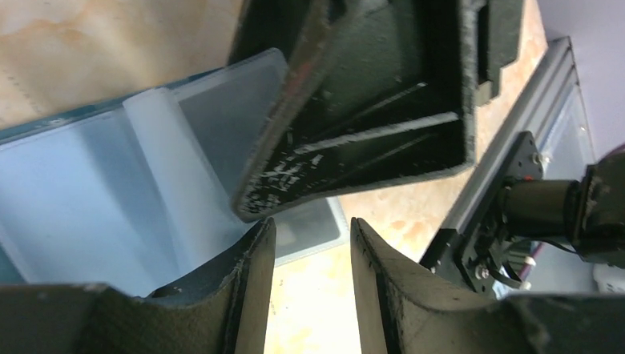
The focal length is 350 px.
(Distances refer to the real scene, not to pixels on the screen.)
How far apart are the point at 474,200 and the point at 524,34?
22.9cm

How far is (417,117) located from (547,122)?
459 mm

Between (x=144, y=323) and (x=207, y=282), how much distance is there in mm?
40

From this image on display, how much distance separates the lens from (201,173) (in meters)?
0.157

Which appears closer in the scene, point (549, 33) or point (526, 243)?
point (526, 243)

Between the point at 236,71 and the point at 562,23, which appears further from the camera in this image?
the point at 562,23

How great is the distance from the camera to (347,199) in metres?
0.232

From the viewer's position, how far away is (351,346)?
0.772 ft

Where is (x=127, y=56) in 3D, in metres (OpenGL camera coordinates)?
(-0.080, 0.052, -0.149)

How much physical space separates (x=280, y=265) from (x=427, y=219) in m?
0.148

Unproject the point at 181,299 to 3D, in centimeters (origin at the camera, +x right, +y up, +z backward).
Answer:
(-2.5, -2.3, -6.4)

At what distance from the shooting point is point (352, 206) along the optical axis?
0.235 metres

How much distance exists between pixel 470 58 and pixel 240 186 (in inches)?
2.92

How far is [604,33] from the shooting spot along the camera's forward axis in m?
0.479

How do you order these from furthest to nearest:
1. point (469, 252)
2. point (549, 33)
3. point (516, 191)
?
point (549, 33)
point (516, 191)
point (469, 252)

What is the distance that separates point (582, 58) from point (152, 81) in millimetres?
609

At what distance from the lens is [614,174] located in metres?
0.273

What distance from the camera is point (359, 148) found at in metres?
0.111

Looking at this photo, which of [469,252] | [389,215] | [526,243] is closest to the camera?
[389,215]

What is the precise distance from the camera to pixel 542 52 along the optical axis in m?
0.448

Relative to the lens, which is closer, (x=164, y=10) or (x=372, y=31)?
(x=372, y=31)

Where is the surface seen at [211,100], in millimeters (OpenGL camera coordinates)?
(-47, 35, -159)

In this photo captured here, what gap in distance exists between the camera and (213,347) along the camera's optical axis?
0.059 metres
